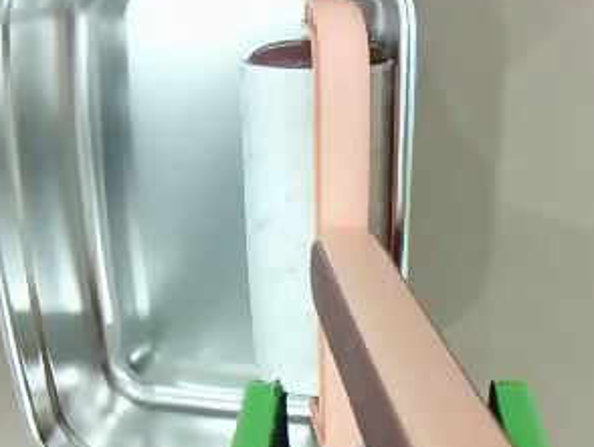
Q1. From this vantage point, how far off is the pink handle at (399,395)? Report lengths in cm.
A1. 11.6 centimeters.

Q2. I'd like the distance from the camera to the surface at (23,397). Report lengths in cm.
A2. 22.9 centimeters.

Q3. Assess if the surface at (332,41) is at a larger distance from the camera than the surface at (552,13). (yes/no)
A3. No.

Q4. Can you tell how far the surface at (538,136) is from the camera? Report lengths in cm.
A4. 22.7 centimeters.

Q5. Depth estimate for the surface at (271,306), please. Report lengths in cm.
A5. 21.6 centimeters.

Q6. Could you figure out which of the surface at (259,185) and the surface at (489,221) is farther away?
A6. The surface at (489,221).

